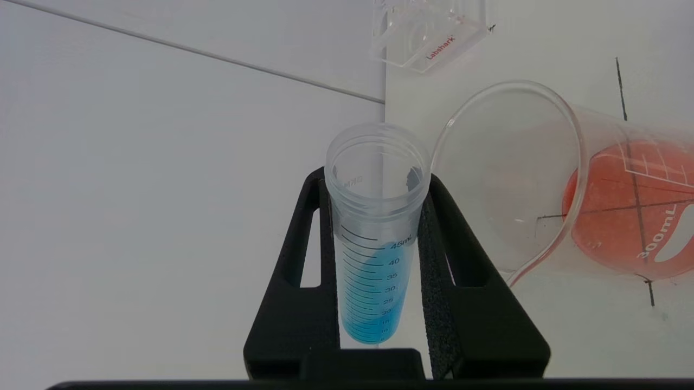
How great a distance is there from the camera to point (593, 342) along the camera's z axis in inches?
8.03

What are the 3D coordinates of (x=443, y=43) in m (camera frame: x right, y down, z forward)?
(0.097, -0.144, 0.336)

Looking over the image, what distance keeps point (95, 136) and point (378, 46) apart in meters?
0.333

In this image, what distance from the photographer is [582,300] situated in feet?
0.699

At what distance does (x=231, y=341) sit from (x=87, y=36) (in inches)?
12.68

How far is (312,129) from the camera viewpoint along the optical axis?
1.328 ft

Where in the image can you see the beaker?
(548, 183)

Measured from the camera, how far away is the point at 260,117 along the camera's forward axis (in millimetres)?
381

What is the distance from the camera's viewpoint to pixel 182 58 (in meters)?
0.359

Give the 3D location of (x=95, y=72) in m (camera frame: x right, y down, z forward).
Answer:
(-0.234, -0.113, 0.326)

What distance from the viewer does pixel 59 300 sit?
0.282 m

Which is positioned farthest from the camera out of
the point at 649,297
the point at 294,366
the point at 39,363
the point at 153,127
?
the point at 153,127

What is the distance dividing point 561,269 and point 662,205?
0.252 feet

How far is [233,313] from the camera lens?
1.097 ft

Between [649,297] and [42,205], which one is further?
[42,205]

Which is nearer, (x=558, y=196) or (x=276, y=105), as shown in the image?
(x=558, y=196)

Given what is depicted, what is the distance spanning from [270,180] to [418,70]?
19.8 cm

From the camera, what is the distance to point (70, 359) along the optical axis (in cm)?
27.8
